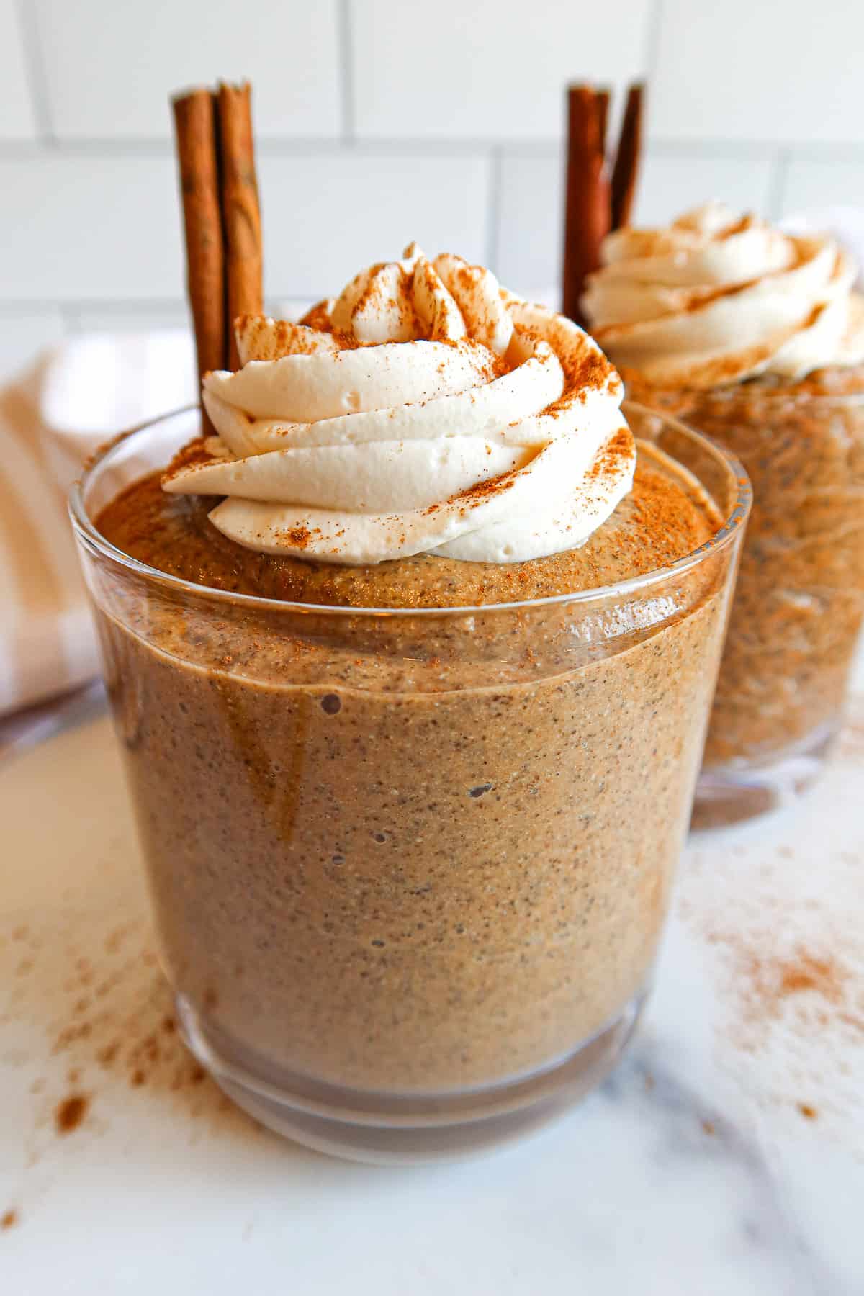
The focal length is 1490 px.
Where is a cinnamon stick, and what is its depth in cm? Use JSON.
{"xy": [201, 225], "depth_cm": 21.8}
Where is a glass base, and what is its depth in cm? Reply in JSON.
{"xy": [406, 1114], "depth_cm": 20.6}
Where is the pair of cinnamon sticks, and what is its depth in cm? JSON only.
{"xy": [219, 217], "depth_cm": 22.0}
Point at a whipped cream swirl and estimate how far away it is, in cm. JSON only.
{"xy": [412, 424], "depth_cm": 18.0}
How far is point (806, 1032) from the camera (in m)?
0.237
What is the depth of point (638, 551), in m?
0.187
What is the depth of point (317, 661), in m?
0.170
